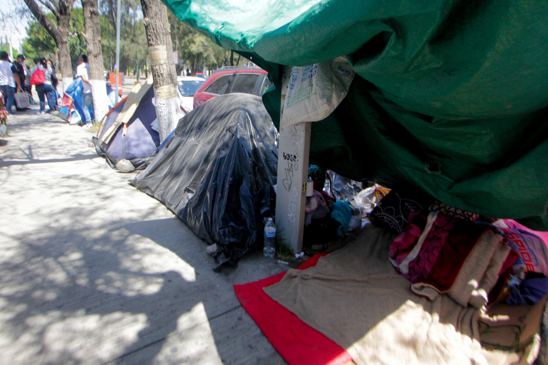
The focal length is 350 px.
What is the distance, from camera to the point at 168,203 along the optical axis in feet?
14.3

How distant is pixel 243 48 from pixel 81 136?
716 centimetres

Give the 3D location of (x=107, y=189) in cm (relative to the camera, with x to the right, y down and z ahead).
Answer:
(-244, 10, 491)

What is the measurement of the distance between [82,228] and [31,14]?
14405mm

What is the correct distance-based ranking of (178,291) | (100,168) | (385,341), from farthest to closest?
1. (100,168)
2. (178,291)
3. (385,341)

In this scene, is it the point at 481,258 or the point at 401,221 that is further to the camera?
the point at 401,221

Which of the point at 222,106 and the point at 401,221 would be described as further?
the point at 222,106

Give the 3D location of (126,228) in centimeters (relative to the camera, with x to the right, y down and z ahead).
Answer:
(-165, 51, 378)

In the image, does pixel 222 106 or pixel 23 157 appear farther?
pixel 23 157

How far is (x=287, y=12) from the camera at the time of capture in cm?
293

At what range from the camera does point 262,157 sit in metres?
3.99

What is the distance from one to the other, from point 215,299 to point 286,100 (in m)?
1.81

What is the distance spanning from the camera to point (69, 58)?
11855 millimetres

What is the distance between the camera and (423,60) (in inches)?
69.6

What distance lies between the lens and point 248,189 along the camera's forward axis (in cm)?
359

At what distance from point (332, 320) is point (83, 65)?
9.87m

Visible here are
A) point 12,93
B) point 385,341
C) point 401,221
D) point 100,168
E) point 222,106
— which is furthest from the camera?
point 12,93

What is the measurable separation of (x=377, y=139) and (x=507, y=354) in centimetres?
163

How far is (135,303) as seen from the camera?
8.67 feet

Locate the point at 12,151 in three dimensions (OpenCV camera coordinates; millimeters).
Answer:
(-5286, -618, 6546)

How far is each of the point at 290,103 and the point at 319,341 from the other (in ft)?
6.12

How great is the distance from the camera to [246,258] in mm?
3304

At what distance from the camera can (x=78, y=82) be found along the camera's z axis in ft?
30.7
